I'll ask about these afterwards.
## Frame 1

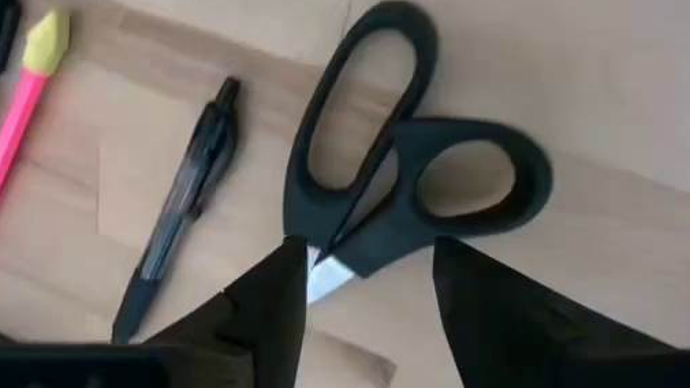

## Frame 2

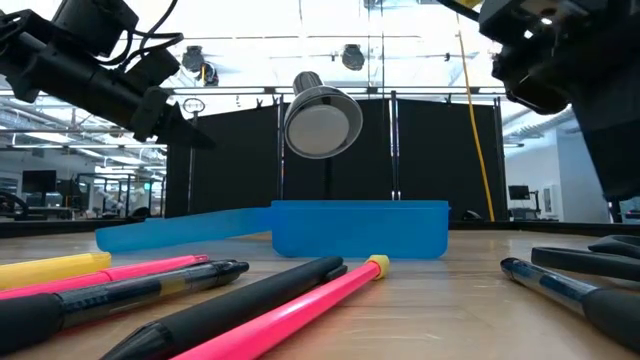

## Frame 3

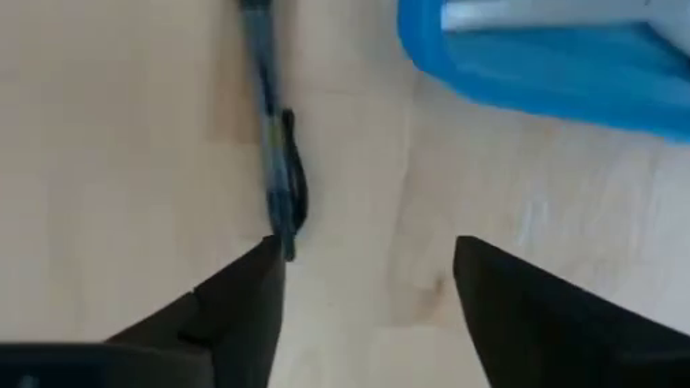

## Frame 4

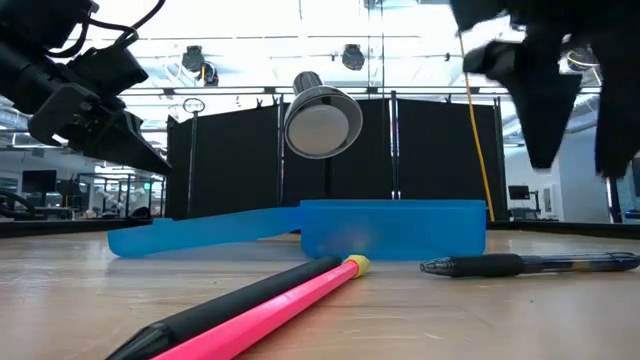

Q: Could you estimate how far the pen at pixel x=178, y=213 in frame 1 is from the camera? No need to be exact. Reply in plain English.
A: The depth of the pen at pixel x=178, y=213 in frame 1 is 156 mm.
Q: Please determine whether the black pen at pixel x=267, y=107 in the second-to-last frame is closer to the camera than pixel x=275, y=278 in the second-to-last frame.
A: no
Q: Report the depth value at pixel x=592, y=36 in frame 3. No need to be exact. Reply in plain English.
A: Pixel x=592, y=36 in frame 3 is at a depth of 164 mm.
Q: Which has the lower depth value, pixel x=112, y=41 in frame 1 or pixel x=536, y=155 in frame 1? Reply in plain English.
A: In the depth comparison of pixel x=112, y=41 in frame 1 and pixel x=536, y=155 in frame 1, the closer one is pixel x=536, y=155 in frame 1.
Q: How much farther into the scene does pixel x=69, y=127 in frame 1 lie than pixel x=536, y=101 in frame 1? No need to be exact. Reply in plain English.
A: The additional distance from the camera to pixel x=69, y=127 in frame 1, beyond pixel x=536, y=101 in frame 1, is 42 mm.
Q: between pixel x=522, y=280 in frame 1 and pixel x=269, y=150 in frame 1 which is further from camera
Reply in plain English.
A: For pixel x=522, y=280 in frame 1 versus pixel x=269, y=150 in frame 1, the deeper object is pixel x=269, y=150 in frame 1.
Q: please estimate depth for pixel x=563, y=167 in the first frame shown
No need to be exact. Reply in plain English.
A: The estimated depth of pixel x=563, y=167 in the first frame shown from the camera is 125 mm.
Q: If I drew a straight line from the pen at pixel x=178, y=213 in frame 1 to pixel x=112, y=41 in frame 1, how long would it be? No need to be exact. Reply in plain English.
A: Going straight from the pen at pixel x=178, y=213 in frame 1 to pixel x=112, y=41 in frame 1 covers 62 mm.
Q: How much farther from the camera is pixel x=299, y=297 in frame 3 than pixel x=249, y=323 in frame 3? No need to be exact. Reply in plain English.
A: Pixel x=299, y=297 in frame 3 is more remote from the camera than pixel x=249, y=323 in frame 3 by 106 mm.
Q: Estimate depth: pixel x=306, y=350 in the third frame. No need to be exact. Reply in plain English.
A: From the lens, pixel x=306, y=350 in the third frame is about 193 mm away.
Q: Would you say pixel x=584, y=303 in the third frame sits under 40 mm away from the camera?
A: no
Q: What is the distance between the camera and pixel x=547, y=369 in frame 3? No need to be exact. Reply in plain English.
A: Pixel x=547, y=369 in frame 3 appears at a camera distance of 71 mm.
